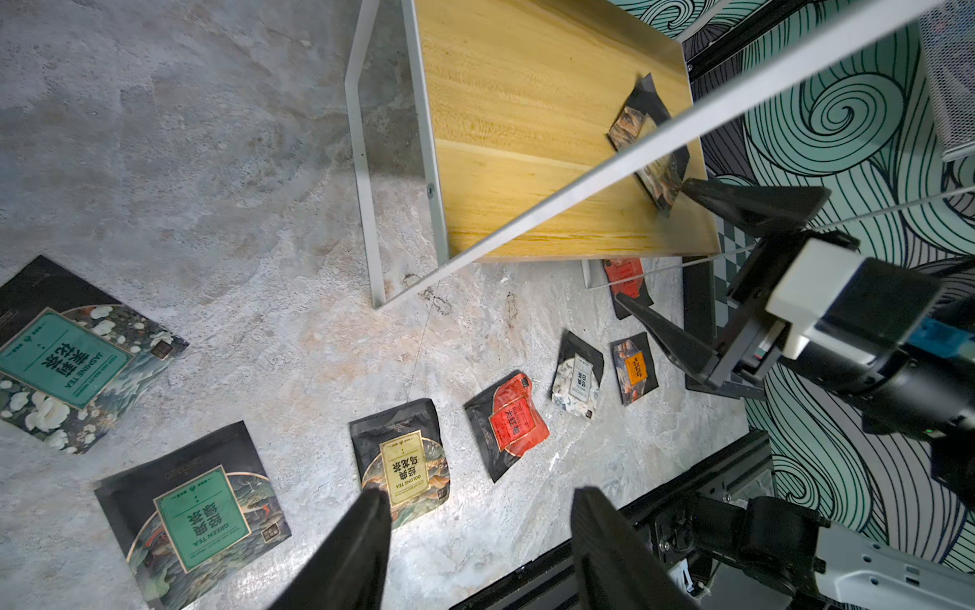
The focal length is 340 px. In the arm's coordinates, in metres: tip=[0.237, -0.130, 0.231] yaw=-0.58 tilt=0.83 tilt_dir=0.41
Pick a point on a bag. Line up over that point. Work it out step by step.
Bag: pixel (401, 458)
Where the gripper would land: (343, 424)
Gap right in the image ≈ 0.050 m
Gap up in the image ≈ -0.028 m
Image right, in the arm's axes = (cos(yaw), sin(yaw)) = (cos(-0.58), sin(-0.58)) = (0.836, -0.548)
Image up, in the arm's axes = (-sin(yaw), cos(yaw)) = (0.548, 0.836)
Move = gap right × image right + gap up × image up = 0.050 × (0.836, -0.548) + (-0.028) × (0.548, 0.836) = (0.026, -0.051) m
New position = tip + move = (0.237, -0.130) + (0.026, -0.051) = (0.263, -0.181) m
Length of the move = √(0.026² + (-0.051)²) = 0.057 m
Lined up already (within 0.02 m)? 0.057 ≥ 0.02, so no
